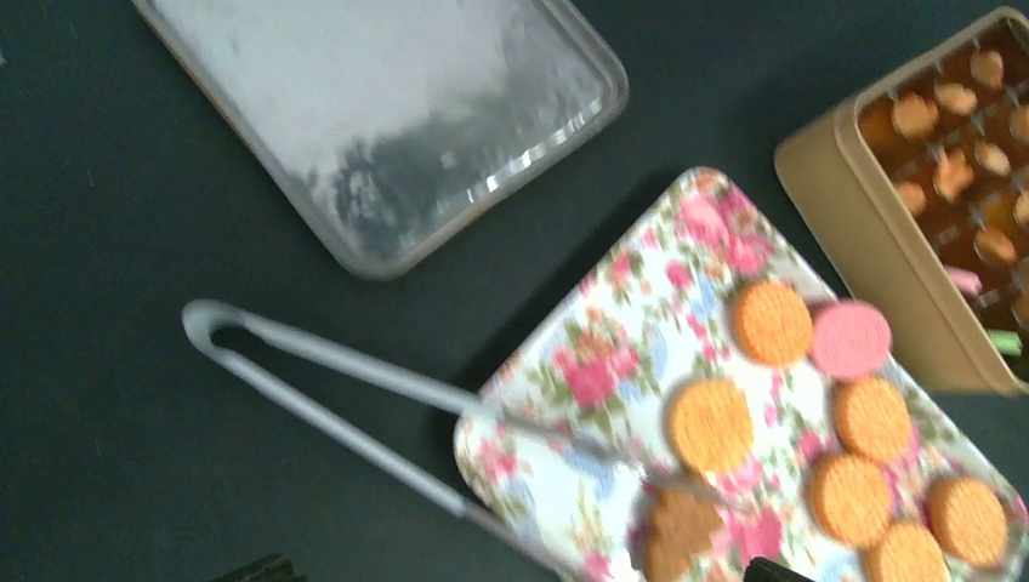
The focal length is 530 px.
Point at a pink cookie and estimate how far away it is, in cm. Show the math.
Pixel: (852, 327)
Endpoints: (848, 379), (855, 299)
Size in pixels = sqrt((855 - 848)^2 + (379 - 299)^2) = 80 px
Physical size ≈ 4.5 cm
Distance = focal length * physical size / size in pixels = 530 * 4.5 / 80 = 29.8 cm
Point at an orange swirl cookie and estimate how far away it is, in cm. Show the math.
Pixel: (773, 332)
Endpoints: (772, 281), (772, 365)
Size in pixels = 365 - 281 = 84 px
Physical size ≈ 4.6 cm
Distance = focal length * physical size / size in pixels = 530 * 4.6 / 84 = 29.0 cm
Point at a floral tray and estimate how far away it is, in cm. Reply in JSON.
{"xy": [630, 338], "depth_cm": 27.3}
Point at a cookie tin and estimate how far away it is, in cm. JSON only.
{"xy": [402, 106], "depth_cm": 26.1}
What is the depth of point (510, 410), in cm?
25.0
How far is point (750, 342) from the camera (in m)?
0.281
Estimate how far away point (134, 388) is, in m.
0.212
